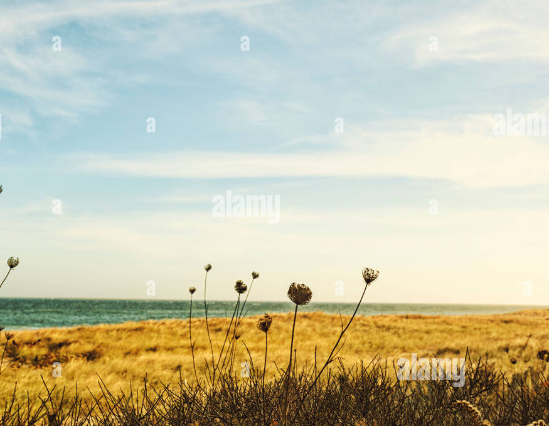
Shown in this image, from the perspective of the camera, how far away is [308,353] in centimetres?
1590

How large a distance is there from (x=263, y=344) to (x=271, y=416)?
50.9 feet

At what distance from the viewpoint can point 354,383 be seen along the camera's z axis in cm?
468

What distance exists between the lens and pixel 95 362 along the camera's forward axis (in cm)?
1467

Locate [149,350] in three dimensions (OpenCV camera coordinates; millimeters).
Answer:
(-4726, 5214, 17998)

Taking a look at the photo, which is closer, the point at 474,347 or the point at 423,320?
the point at 474,347

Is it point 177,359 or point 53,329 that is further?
point 53,329

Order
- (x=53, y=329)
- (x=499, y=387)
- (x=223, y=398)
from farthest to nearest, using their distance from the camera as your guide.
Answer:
(x=53, y=329)
(x=499, y=387)
(x=223, y=398)

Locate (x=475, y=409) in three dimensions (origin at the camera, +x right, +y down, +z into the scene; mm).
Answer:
(958, 942, 2351)

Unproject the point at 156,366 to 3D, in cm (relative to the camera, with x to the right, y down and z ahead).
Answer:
(-328, 427, 1322)

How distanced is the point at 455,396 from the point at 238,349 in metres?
14.4

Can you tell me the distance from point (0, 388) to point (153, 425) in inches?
307

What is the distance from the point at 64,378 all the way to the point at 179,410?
9.12m

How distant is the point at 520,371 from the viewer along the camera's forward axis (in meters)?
11.8

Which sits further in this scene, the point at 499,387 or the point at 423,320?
the point at 423,320

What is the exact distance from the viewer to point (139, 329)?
2418cm

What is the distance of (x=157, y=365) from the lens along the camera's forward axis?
13303 millimetres

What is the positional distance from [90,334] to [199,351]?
6756 mm

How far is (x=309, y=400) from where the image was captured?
4.09 m

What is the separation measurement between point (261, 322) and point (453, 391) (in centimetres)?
288

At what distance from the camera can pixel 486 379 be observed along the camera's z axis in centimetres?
477

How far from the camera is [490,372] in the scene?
19.3ft

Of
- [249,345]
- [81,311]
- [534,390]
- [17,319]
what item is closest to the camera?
[534,390]
